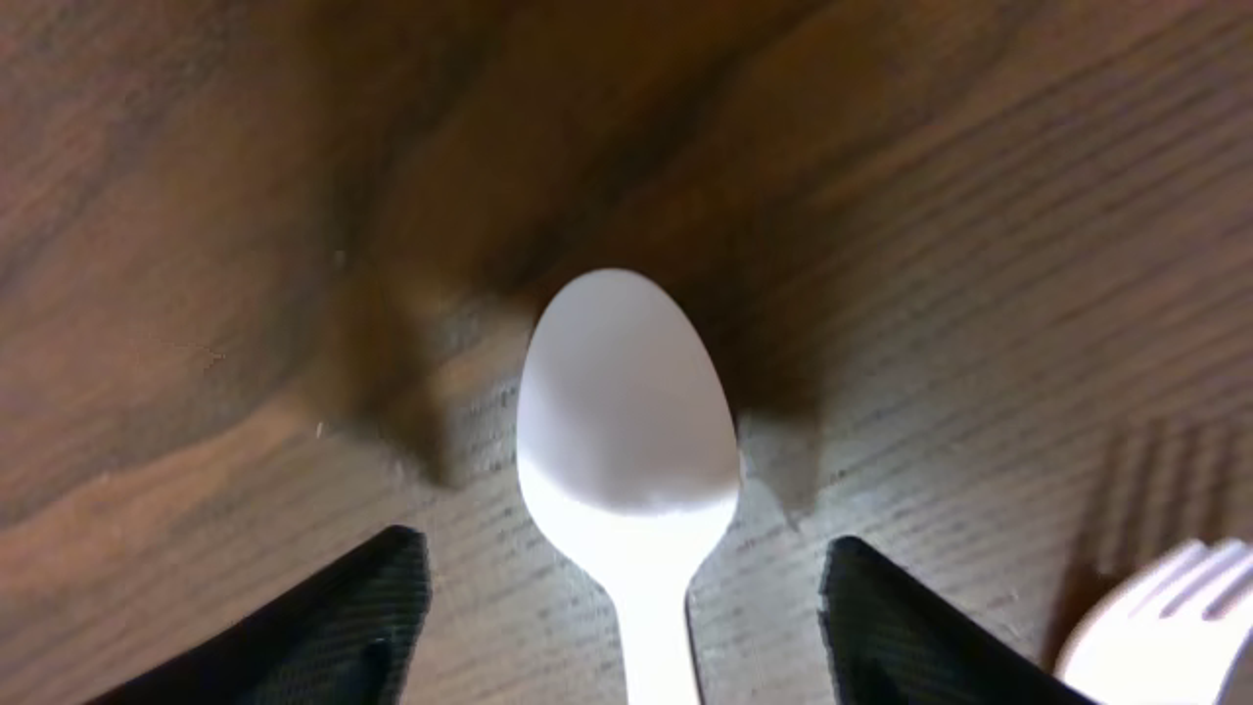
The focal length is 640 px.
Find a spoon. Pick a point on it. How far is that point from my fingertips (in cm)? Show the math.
Where the fingertips would meet: pixel (619, 583), depth ≈ 9.5 cm
Spoon: pixel (629, 457), depth ≈ 10.1 cm
Ahead = object depth - fingertip depth = 10.1 - 9.5 = 0.6 cm
Right of the fingertips ≈ 0.2 cm
Down from the fingertips ≈ -1.8 cm
Straight-line distance = √(ahead² + right² + down²) = √(0.6² + 0.2² + (-1.8)²) = 1.9 cm
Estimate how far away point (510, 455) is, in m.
0.11
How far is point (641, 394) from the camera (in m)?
0.10
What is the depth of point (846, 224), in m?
0.09
